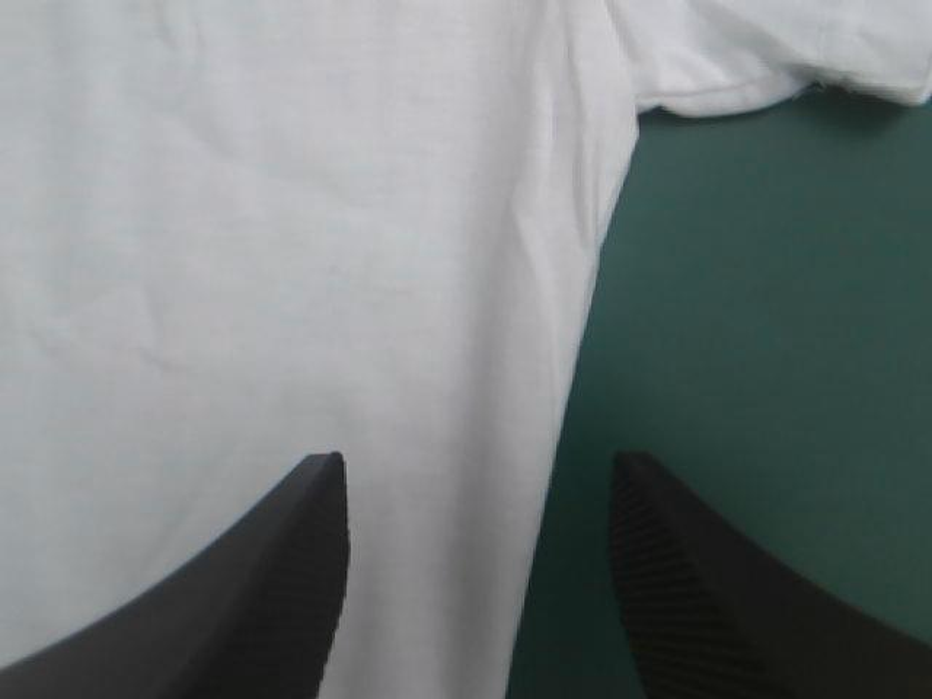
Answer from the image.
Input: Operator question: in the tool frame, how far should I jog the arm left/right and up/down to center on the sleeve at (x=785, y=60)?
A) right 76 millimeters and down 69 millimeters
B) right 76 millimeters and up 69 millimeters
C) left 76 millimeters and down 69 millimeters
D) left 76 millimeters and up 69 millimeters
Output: B)
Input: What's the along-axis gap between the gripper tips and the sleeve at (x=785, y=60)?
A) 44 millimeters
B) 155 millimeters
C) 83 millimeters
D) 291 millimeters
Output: C)
